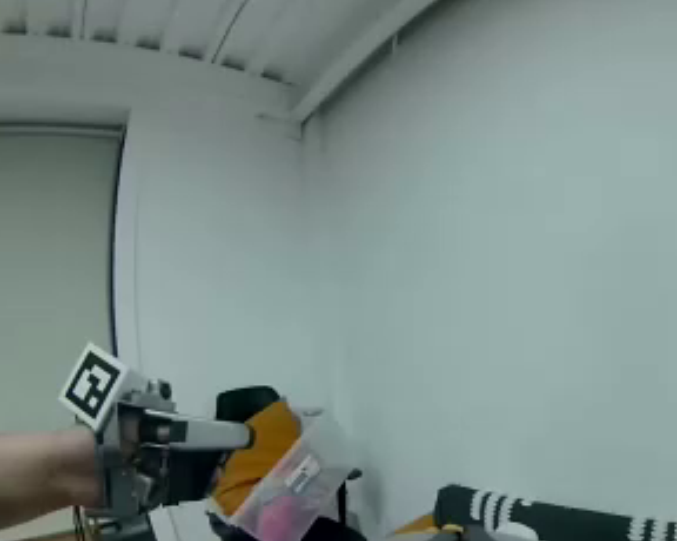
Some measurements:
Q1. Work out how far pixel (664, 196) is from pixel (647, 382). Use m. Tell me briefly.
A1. approx 0.52 m

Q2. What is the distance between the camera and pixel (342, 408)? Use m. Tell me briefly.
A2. 1.96 m or so.

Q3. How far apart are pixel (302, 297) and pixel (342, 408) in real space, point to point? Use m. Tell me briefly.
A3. Estimated: 0.67 m.

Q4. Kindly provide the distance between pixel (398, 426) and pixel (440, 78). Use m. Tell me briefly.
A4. Approximately 1.62 m.

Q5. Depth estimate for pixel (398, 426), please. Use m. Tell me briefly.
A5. It's 1.55 m away.

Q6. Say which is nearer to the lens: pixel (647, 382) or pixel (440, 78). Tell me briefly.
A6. Pixel (647, 382) is nearer.

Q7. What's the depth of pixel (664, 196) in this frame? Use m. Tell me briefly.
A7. It's about 0.69 m away.

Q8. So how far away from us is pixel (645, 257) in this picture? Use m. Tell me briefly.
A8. Maybe 0.72 m.

